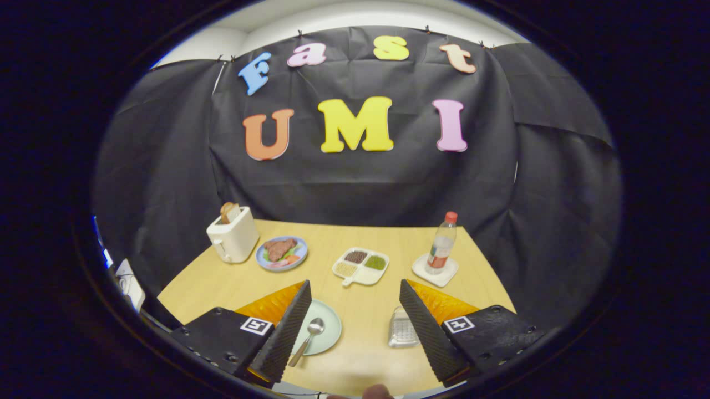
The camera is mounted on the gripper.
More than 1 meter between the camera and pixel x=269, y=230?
no
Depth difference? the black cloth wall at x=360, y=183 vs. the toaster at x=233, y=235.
0.361 meters
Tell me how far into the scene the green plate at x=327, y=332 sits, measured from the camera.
0.288 meters
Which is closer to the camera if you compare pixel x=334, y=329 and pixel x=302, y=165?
pixel x=334, y=329
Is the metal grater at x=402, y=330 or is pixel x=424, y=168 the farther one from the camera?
pixel x=424, y=168
